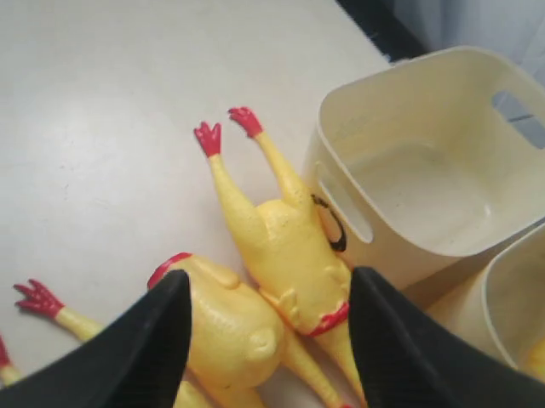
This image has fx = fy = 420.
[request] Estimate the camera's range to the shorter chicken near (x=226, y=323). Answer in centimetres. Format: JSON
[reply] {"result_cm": 31.5}
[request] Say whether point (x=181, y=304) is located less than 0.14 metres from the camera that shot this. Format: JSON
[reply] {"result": true}
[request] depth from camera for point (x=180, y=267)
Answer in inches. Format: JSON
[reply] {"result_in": 13.9}
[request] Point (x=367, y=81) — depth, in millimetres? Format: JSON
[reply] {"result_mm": 390}
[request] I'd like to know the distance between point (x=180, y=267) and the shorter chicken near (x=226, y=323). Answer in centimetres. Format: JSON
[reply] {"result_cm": 6.7}
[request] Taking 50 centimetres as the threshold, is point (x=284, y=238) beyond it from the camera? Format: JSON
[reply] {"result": false}
